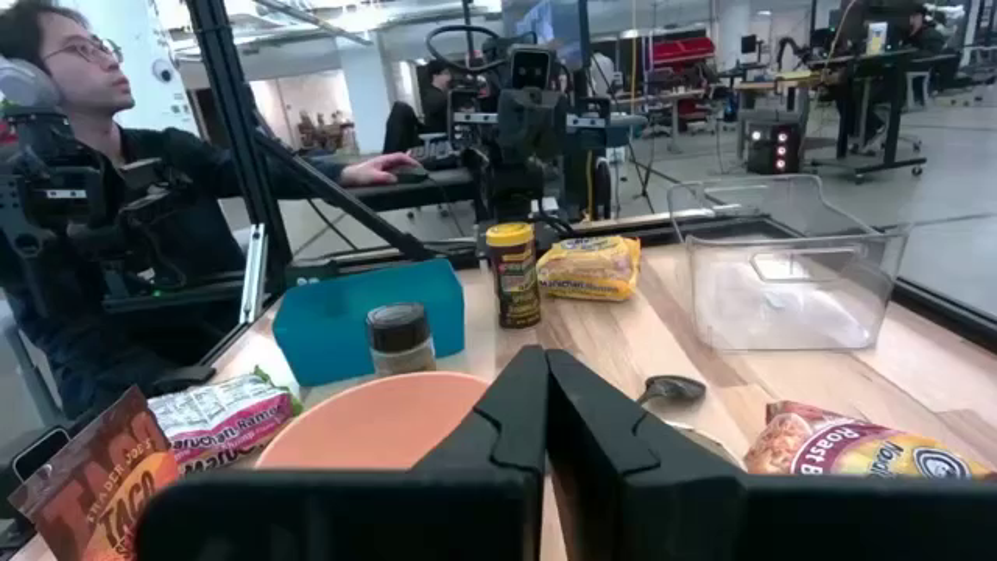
To aim directly at the ramen packet at <815, 443>, the end effector must shift, in its own camera frame, down.
Compared with the fingertips, the ramen packet at <815, 443> sits off to the side by 156mm right.
To reach the jar at <402, 352>, the hand has to go left.
The distance between the lens and the jar at <402, 352> is 351mm.
Counting only the direction the gripper points, the ramen packet at <815, 443> is ahead of the jaw tips by 123mm.
The Euclidean distance from the gripper fingertips to the yellow lid at <510, 234> is 416mm.
